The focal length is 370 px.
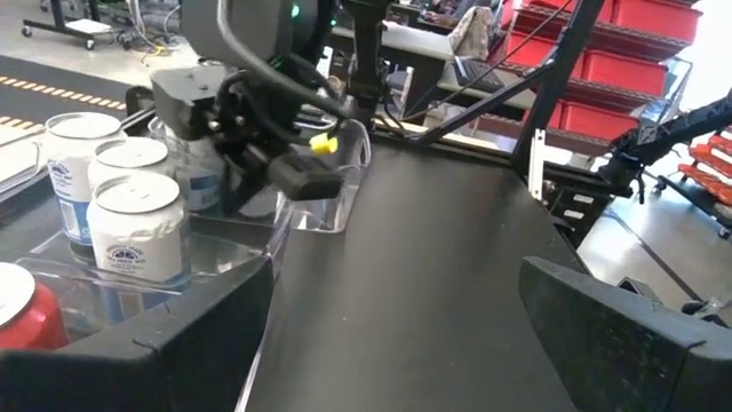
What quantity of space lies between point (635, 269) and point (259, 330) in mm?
2811

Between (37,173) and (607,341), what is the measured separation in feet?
1.890

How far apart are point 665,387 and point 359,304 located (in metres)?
0.340

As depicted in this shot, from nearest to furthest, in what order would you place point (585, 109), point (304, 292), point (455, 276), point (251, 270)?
1. point (251, 270)
2. point (304, 292)
3. point (455, 276)
4. point (585, 109)

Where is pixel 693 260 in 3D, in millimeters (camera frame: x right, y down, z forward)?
(2273, 353, 2568)

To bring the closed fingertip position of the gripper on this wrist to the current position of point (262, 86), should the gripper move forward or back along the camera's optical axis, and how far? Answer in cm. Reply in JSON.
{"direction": "forward", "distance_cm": 15.3}

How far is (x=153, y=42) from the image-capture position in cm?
353.9

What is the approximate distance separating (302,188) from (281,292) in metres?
0.170

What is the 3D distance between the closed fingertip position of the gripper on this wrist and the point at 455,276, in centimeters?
37.2

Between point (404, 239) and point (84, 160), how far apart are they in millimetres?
360

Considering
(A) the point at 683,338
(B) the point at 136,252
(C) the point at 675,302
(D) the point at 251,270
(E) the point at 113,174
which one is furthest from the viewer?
(C) the point at 675,302

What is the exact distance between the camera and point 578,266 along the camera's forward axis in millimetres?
536

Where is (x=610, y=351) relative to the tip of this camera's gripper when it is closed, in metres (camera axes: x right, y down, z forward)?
(0.038, 0.009, -0.037)

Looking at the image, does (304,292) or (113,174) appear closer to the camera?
(113,174)

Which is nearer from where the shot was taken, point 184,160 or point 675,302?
point 184,160

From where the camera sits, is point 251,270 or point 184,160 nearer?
point 251,270

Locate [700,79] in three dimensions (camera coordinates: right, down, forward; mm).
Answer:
(2692, -1059, 2982)

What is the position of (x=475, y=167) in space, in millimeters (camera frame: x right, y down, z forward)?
(220, -88, 770)

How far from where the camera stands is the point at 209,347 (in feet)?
0.238

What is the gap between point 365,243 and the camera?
482 millimetres

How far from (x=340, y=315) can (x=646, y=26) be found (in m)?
2.888

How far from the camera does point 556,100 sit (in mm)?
741

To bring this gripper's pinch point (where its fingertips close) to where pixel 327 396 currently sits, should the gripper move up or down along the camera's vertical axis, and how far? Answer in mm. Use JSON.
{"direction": "down", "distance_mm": 132}

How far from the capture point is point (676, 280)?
7.559ft

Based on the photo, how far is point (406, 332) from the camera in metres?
0.371

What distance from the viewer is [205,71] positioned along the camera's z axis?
267 millimetres

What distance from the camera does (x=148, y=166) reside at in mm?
309
